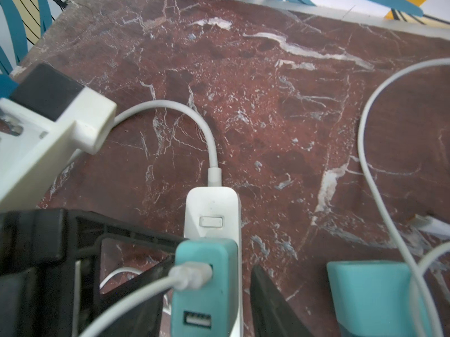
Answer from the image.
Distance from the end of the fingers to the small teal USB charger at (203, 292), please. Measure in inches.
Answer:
about 0.3 in
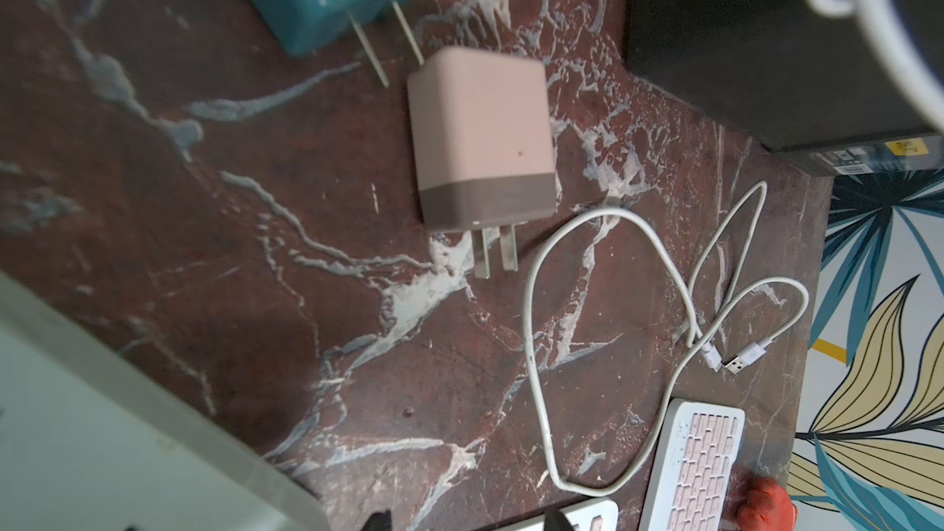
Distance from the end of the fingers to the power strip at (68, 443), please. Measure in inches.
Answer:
about 3.2 in
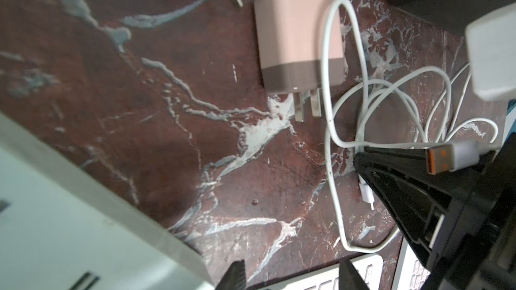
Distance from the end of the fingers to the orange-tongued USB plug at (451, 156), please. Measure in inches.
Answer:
about 3.9 in
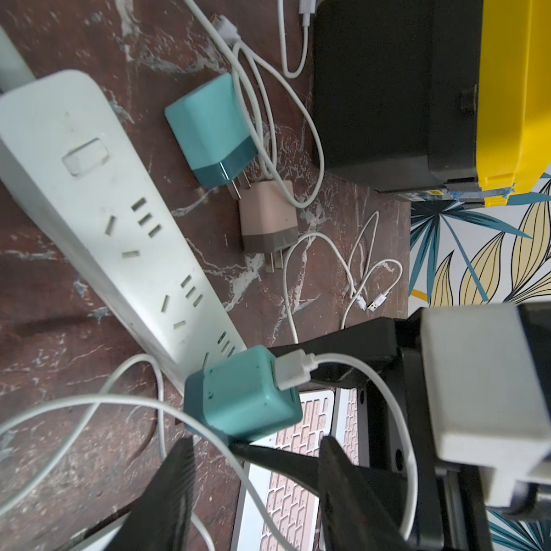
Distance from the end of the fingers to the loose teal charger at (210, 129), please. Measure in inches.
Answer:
about 5.5 in
